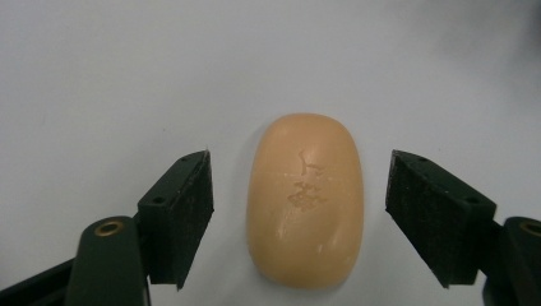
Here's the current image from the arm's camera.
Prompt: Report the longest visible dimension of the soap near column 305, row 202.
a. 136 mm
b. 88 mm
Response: b

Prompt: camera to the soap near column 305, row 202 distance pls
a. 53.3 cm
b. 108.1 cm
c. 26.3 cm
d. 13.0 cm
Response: d

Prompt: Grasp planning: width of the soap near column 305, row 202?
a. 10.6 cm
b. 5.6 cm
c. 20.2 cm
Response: b

